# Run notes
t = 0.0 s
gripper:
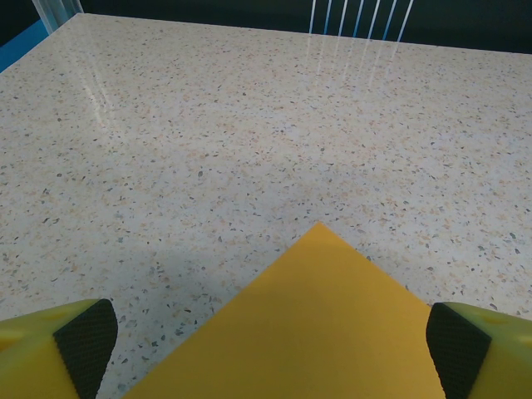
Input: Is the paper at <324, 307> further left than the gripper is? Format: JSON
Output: {"result": false}
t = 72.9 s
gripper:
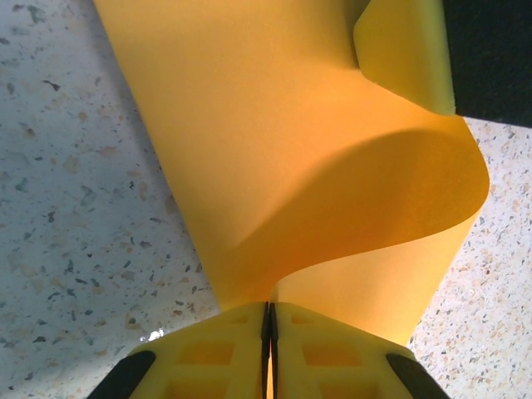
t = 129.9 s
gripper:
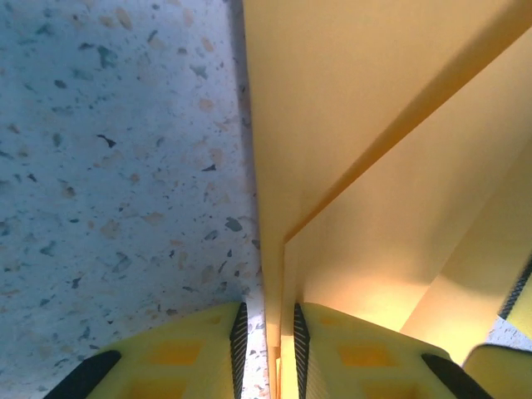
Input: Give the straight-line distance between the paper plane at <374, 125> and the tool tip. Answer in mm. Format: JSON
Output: {"result_mm": 60}
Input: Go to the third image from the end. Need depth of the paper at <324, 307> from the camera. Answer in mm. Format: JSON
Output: {"result_mm": 173}
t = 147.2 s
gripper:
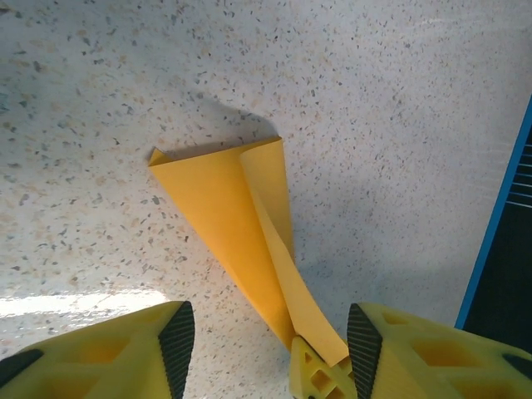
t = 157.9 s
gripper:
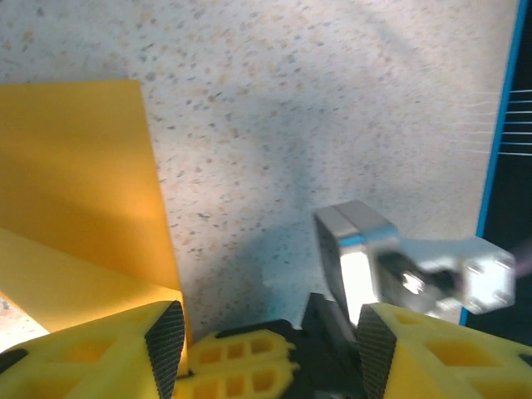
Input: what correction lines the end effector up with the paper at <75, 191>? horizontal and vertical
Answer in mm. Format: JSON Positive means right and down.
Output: {"right_mm": -67, "down_mm": -25}
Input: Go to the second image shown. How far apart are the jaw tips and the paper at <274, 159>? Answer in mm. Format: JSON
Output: {"result_mm": 45}
